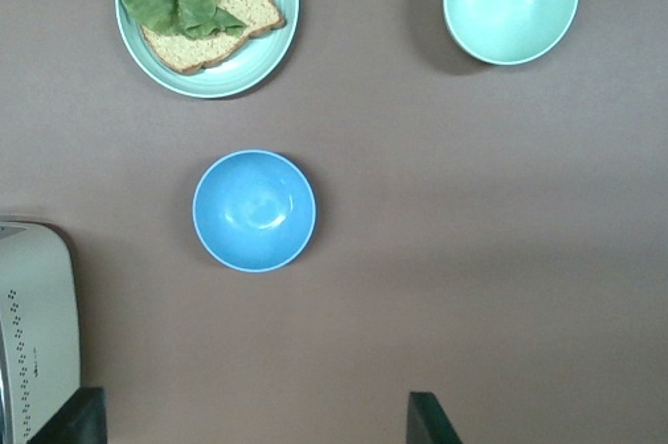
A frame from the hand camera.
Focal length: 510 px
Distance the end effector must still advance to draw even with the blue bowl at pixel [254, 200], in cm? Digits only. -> 44.3
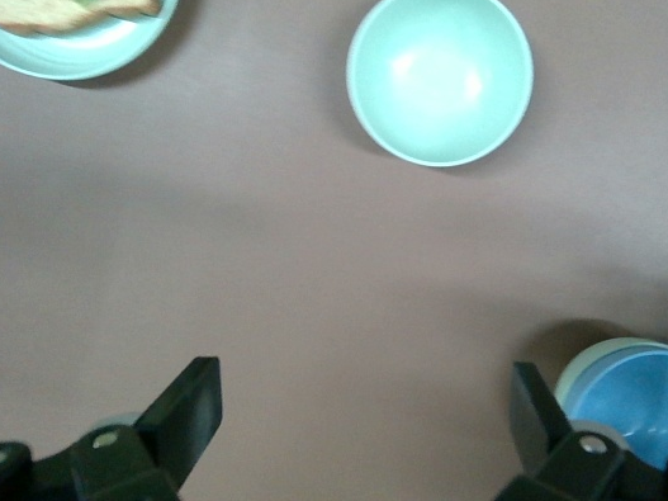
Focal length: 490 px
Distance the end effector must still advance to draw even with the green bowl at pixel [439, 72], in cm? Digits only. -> 25.4
